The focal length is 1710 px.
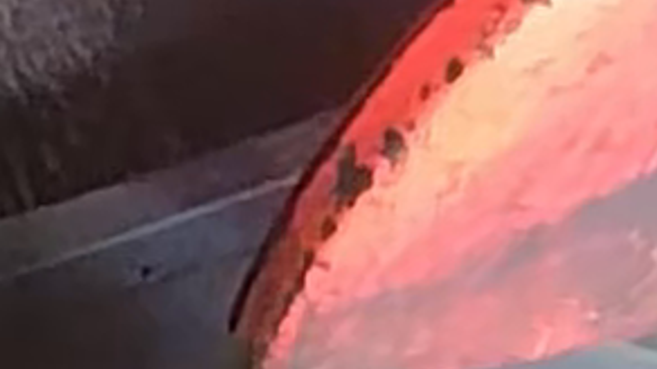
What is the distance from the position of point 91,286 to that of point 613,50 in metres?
0.401

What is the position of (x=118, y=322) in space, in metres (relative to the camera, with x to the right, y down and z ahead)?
(-0.082, 0.054, 0.667)

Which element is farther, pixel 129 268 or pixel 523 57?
pixel 129 268

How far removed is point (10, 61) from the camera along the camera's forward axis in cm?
81.2

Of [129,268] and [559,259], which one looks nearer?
[559,259]

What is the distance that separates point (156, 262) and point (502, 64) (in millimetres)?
394

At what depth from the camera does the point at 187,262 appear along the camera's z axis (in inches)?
26.79

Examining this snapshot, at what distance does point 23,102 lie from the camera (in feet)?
2.620

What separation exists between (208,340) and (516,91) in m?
0.376

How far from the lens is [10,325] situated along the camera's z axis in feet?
2.179

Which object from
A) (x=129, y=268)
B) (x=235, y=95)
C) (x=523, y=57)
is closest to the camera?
(x=523, y=57)

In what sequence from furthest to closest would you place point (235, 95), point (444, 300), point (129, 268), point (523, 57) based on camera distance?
1. point (235, 95)
2. point (129, 268)
3. point (444, 300)
4. point (523, 57)

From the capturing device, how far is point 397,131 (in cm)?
31.2

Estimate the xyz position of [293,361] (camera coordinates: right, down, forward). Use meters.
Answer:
(-0.007, 0.036, 0.349)

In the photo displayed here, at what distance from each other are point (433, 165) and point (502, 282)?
0.144 feet

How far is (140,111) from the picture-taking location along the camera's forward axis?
31.68 inches

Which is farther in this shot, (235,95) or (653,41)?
(235,95)

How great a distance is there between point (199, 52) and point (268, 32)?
3.6cm

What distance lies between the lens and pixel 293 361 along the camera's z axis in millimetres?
349

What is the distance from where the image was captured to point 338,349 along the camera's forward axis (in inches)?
13.73

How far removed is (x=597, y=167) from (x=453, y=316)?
4.4 centimetres

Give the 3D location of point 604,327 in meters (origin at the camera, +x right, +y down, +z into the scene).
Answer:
(0.059, 0.031, 0.378)

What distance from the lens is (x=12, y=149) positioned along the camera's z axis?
2.554ft
